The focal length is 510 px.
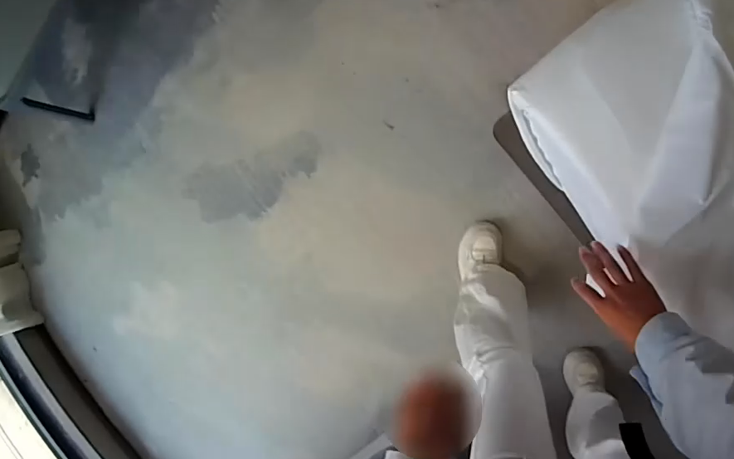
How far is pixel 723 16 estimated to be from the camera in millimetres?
526

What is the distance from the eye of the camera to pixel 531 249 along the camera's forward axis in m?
1.22

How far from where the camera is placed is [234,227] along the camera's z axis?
4.601 feet

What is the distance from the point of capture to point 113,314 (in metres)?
1.51

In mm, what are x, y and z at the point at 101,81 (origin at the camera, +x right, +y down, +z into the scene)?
(-856, -460, 1390)

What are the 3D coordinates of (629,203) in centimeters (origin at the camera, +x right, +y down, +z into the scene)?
(34.6, -4.0, 61.2)

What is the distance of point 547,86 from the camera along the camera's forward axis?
0.65 meters

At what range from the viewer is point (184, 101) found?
1.37 m

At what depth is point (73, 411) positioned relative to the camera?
4.878ft

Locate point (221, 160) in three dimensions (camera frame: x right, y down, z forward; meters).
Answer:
(-0.418, -0.195, 1.390)

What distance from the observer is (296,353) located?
1.41 metres

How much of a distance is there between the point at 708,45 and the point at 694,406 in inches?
17.42

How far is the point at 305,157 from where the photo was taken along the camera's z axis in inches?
52.37
